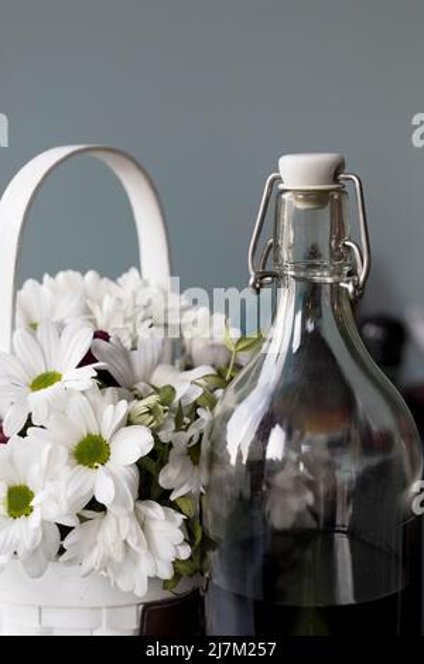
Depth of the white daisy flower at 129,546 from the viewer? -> Approx. 62.7cm.
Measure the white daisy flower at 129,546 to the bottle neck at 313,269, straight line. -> Approx. 14.2cm.
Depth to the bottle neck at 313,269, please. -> Approx. 61.4cm.
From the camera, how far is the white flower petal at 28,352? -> Approx. 64.7cm.
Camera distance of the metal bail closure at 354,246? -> Approx. 61.2cm.
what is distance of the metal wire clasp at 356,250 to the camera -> Approx. 61.2cm.
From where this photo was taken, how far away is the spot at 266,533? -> Approx. 62.5cm.
